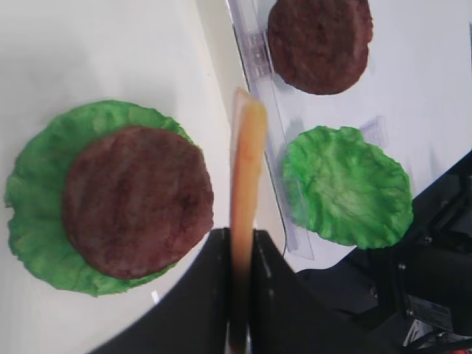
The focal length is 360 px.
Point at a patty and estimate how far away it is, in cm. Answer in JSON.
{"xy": [138, 198], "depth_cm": 21.0}
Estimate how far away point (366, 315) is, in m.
0.478
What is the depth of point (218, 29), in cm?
26.7
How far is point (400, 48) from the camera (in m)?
0.431
